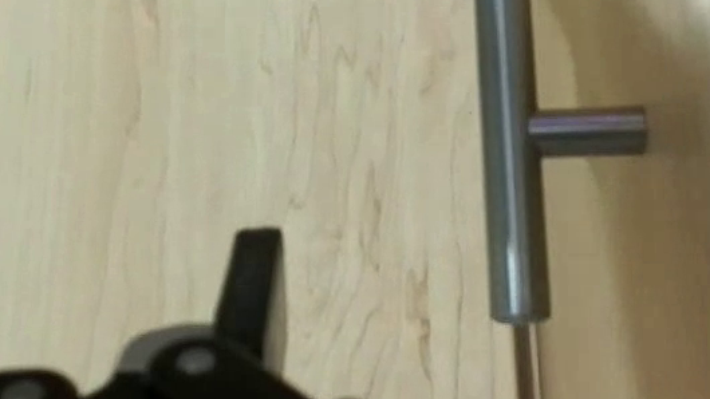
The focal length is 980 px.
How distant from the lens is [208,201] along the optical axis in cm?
42.6

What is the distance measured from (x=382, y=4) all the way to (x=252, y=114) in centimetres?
7.5

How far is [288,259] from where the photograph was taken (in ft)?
1.35

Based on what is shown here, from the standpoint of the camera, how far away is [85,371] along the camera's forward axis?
1.388ft

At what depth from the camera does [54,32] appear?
0.47 meters

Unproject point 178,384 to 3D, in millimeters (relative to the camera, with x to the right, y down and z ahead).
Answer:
(-20, 21, 111)

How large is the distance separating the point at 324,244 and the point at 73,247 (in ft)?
0.38

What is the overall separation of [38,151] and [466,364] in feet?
0.72

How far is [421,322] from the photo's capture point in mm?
391

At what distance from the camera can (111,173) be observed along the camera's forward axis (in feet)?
1.45

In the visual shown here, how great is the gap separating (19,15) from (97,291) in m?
0.15

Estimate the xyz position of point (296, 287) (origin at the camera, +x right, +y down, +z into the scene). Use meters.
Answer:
(-0.024, 0.036, 0.407)

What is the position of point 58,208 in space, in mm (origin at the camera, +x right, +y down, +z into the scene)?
(-134, 4, 445)

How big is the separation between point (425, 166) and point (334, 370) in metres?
0.09

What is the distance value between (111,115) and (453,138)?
0.16 metres

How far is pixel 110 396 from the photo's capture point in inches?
4.60

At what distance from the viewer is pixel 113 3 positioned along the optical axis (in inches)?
18.22

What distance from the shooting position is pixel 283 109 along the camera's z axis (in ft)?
1.40
